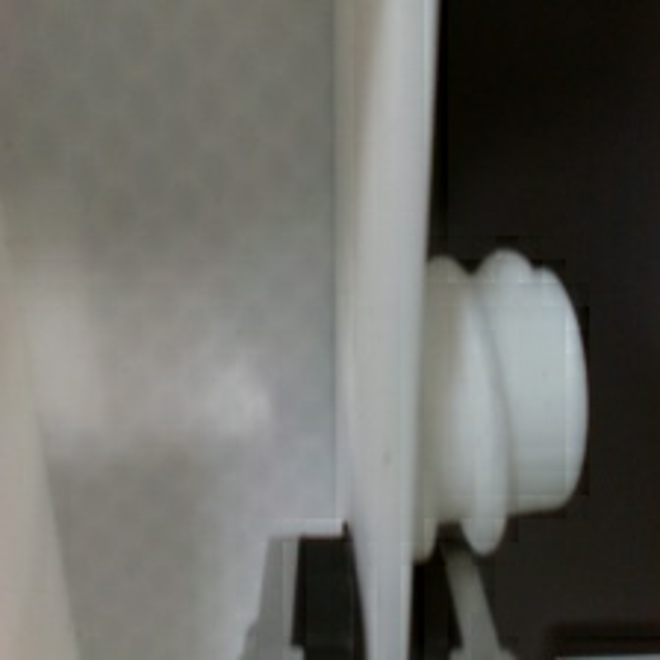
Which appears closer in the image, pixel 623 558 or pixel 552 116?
pixel 552 116

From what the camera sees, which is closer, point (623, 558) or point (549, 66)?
point (549, 66)

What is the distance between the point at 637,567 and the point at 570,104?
3.03 inches

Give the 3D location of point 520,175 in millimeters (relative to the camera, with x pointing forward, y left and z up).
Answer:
(95, -38, 17)

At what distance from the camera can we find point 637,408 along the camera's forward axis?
112mm

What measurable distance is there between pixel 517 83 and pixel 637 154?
0.029m

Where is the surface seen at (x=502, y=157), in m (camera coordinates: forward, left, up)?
(0.093, -0.034, 0.019)

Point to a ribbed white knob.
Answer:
(508, 399)

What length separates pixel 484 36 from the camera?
88 mm

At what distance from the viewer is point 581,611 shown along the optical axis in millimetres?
125

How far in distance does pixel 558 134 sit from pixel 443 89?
0.025m

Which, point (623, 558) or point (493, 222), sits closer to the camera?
point (493, 222)

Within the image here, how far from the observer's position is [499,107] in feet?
0.299

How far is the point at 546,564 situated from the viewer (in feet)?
0.392

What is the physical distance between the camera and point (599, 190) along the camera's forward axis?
98 mm

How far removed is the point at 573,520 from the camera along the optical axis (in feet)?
0.386

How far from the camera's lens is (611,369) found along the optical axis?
0.357 ft
